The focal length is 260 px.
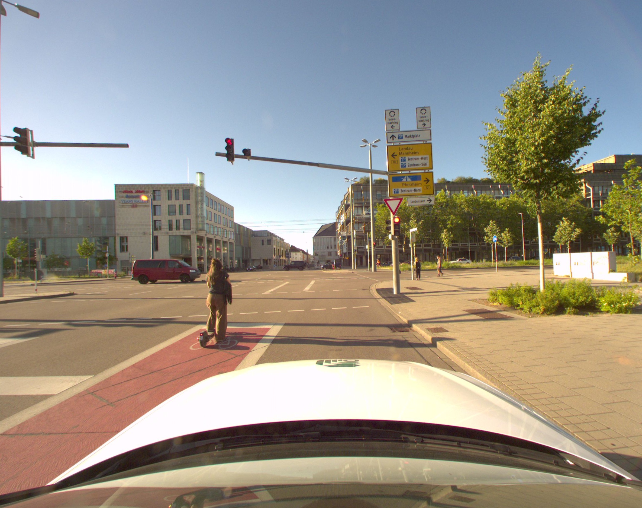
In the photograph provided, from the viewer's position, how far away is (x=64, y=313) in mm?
8617

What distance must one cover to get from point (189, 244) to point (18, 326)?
66075mm

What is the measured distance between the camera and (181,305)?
9668 mm

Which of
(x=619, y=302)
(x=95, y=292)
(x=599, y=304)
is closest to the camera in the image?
(x=619, y=302)

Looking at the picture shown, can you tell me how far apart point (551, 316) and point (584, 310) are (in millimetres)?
1253

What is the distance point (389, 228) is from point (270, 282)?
43.4m

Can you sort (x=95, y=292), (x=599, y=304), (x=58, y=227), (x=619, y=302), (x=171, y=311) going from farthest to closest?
(x=58, y=227)
(x=95, y=292)
(x=171, y=311)
(x=599, y=304)
(x=619, y=302)

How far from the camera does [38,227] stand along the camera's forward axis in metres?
62.6

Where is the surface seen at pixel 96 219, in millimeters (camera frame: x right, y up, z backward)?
(-50998, 7744, -63041)

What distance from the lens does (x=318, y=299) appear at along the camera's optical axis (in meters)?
10.2

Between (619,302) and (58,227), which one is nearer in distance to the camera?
(619,302)

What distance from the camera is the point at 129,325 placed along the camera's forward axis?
21.7 ft

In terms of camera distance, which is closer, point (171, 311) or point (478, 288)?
point (171, 311)

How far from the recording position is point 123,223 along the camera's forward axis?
6295 cm

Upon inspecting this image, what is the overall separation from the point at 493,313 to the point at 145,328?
8327mm

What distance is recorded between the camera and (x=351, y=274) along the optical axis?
25686 millimetres

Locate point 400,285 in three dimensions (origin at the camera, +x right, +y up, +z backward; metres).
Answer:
(4.50, -1.72, -14.50)

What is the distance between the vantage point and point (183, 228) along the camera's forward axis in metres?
63.5

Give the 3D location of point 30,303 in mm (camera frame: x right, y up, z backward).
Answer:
(-11520, -1963, -11041)

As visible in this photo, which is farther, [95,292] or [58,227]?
[58,227]

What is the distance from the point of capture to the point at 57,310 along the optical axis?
9.15m

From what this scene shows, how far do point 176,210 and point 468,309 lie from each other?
68.8m

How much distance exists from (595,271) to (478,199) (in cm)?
5108
